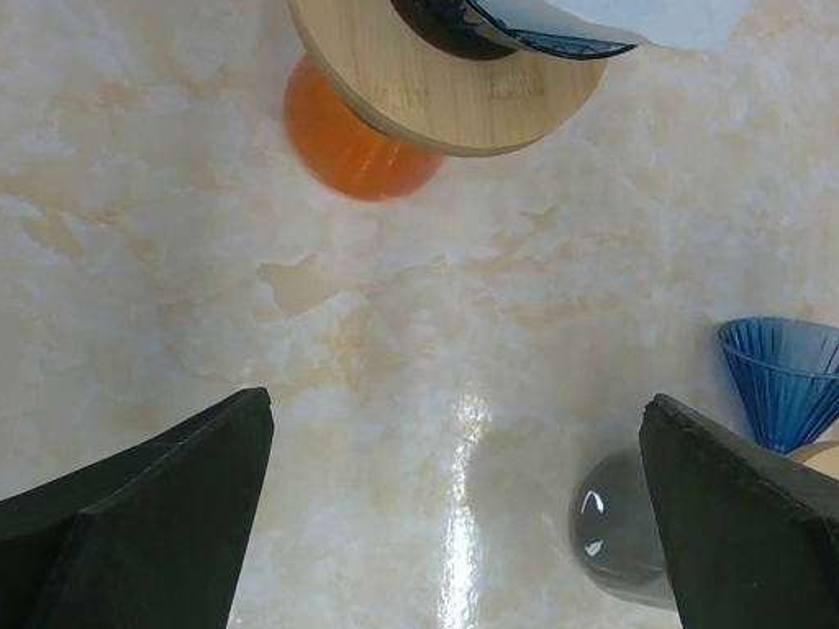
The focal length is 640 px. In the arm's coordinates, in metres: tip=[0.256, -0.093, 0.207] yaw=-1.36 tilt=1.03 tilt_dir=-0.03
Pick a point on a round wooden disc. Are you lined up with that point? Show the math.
Round wooden disc: pixel (433, 99)
Spot straight below the gripper: (317, 407)
Offset right in the image ≈ 0.011 m
Offset up in the image ≈ 0.101 m
Image right, in the arm's axes = (cos(yaw), sin(yaw)) = (cos(-1.36), sin(-1.36)) = (0.209, -0.978)
Image up, in the arm's axes = (-sin(yaw), cos(yaw)) = (0.978, 0.209)
Move = offset right × image right + offset up × image up = 0.011 × (0.209, -0.978) + 0.101 × (0.978, 0.209) = (0.101, 0.010) m
Target = tip + move = (0.256, -0.093) + (0.101, 0.010) = (0.357, -0.083) m
Length of the move = √(0.101² + 0.010²) = 0.101 m
Lined up (within 0.02 m)? 0.101 ≥ 0.02, so no
